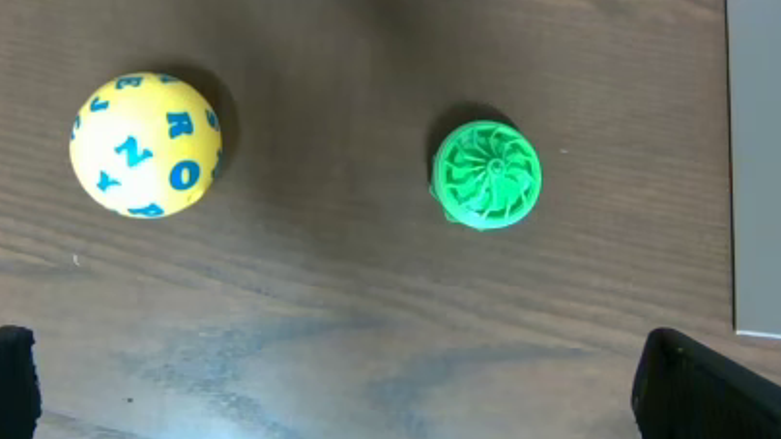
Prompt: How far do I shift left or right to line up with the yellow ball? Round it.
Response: Left 0.07m

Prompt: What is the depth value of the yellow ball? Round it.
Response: 0.26m

